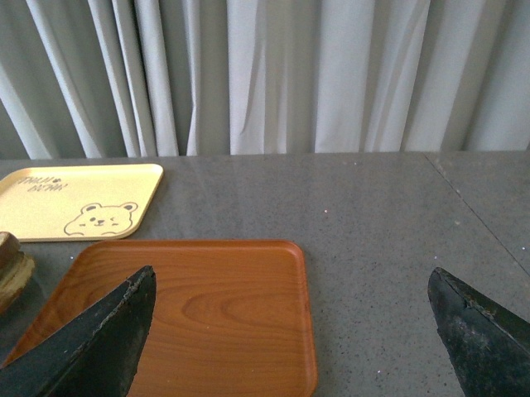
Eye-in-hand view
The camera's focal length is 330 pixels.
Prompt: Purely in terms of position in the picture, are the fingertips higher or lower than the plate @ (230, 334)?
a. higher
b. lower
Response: a

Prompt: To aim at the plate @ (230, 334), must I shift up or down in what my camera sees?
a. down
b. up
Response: a

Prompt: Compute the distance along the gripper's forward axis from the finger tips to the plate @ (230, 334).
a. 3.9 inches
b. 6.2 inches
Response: b

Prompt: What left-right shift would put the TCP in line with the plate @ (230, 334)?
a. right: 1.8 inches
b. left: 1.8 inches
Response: b

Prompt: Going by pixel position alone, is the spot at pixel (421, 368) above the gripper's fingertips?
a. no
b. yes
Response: a

